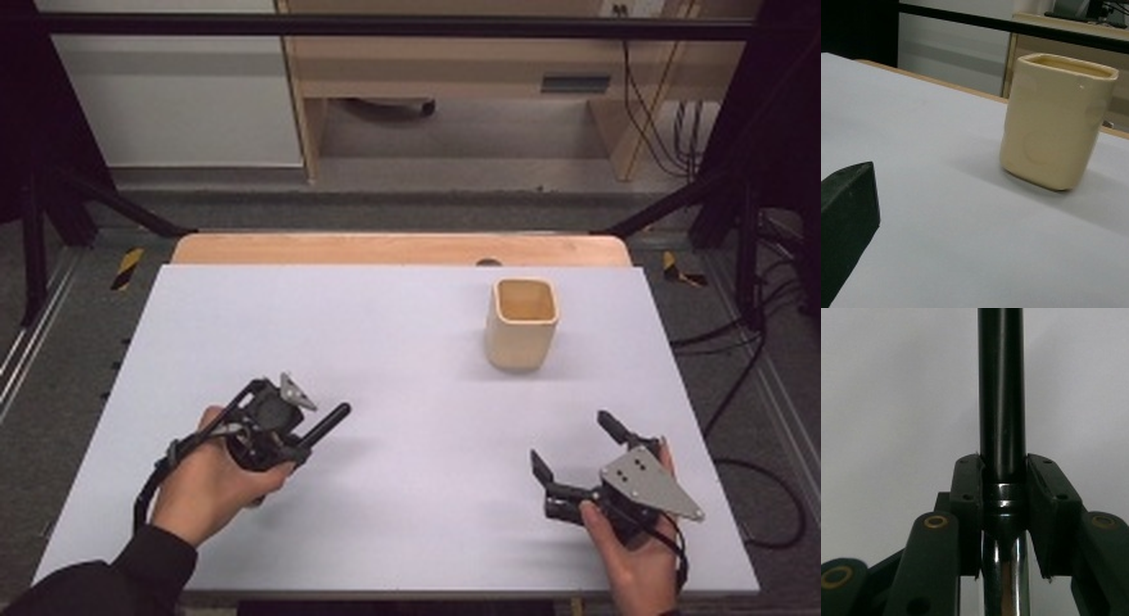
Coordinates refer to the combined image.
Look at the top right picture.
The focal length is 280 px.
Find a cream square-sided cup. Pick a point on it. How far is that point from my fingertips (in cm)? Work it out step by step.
Where the fingertips would meet: pixel (1006, 170), depth ≈ 11.2 cm
Cream square-sided cup: pixel (1057, 121), depth ≈ 22.7 cm
Ahead = object depth − fingertip depth = 22.7 − 11.2 = 11.5 cm
Right of the fingertips ≈ 5.1 cm
Down from the fingertips ≈ -3.3 cm
Distance = √(ahead² + right² + down²) = √(11.5² + 5.1² + (-3.3)²) = 13.0 cm
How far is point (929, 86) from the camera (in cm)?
51.5
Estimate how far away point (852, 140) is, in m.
0.297
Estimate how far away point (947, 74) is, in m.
1.730
